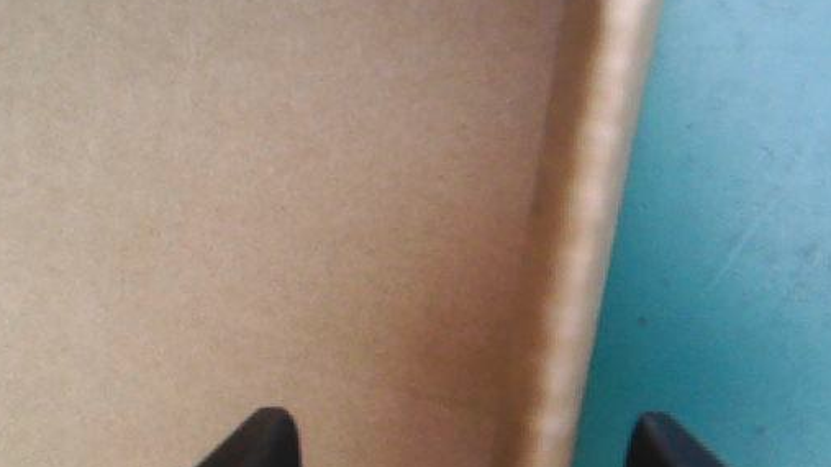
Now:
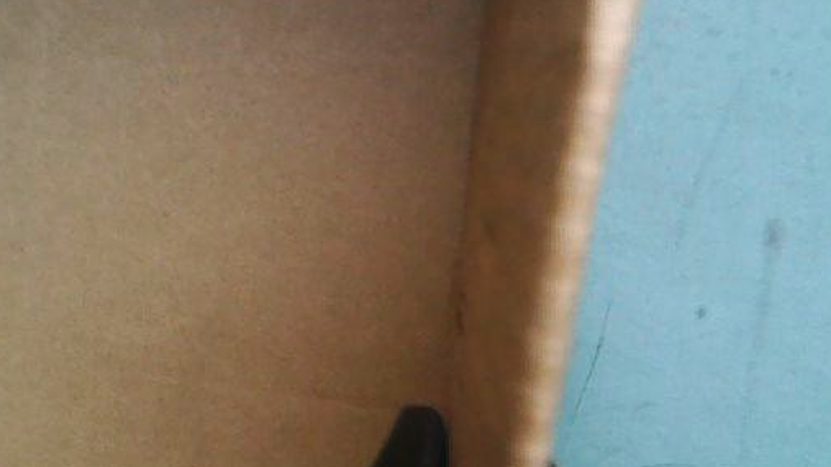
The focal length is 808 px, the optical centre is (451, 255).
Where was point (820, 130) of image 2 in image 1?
out of view
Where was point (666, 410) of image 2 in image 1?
out of view
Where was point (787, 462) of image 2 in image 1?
out of view
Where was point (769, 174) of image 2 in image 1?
out of view
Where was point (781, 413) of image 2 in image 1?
out of view
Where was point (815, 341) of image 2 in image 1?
out of view
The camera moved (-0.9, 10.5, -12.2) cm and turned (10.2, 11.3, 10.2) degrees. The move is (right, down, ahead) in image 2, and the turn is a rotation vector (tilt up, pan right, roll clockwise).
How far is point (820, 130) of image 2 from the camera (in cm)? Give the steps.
Match in image 1: out of view, so can't triangulate
Estimated depth ≈ 28.8 cm
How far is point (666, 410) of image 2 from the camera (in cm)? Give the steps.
Match in image 1: out of view, so can't triangulate
Estimated depth ≈ 28.1 cm
